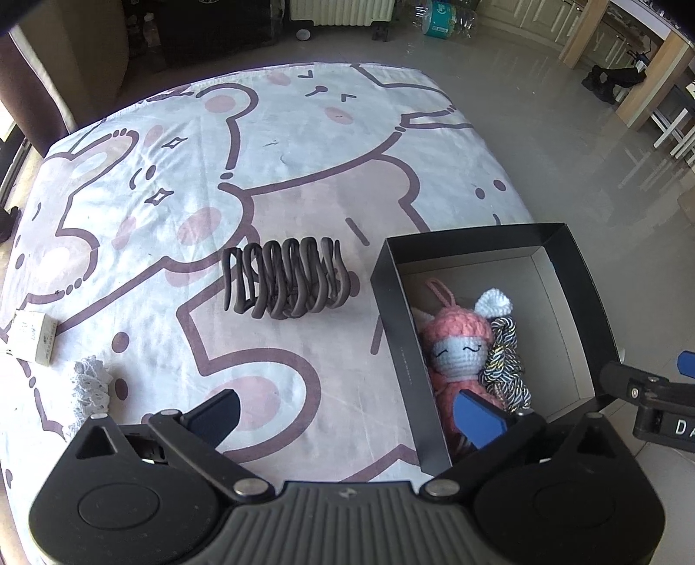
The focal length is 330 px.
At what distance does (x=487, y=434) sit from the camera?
0.102 metres

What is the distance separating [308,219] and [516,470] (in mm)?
292

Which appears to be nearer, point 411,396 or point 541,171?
point 411,396

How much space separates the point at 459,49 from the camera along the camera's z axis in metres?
0.882

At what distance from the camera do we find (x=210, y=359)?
0.256m

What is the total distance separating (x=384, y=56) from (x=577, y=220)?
756 millimetres

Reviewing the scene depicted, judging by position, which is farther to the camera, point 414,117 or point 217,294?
point 414,117

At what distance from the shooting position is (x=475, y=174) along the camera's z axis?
1.193 feet

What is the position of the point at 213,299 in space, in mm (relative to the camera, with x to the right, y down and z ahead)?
(-119, -16, 273)

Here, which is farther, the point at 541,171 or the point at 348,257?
the point at 541,171

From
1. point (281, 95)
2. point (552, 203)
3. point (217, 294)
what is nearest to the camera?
point (217, 294)

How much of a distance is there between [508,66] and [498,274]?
1234 millimetres

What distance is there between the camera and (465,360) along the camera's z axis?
8.91 inches

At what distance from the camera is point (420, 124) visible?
38.7cm

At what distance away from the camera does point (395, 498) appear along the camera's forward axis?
0.057 m

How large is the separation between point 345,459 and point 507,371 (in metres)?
0.149

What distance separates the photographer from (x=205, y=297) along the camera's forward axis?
0.273 m

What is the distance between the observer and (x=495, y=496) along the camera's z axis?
54mm

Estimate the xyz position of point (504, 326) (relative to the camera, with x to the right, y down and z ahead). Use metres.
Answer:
(0.132, 0.007, 0.248)

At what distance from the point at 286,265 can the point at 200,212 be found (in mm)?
140

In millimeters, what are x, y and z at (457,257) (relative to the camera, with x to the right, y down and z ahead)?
(102, -56, 284)

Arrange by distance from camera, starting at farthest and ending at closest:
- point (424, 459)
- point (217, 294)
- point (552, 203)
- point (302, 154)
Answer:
1. point (552, 203)
2. point (302, 154)
3. point (217, 294)
4. point (424, 459)

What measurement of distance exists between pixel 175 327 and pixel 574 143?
116.6 cm
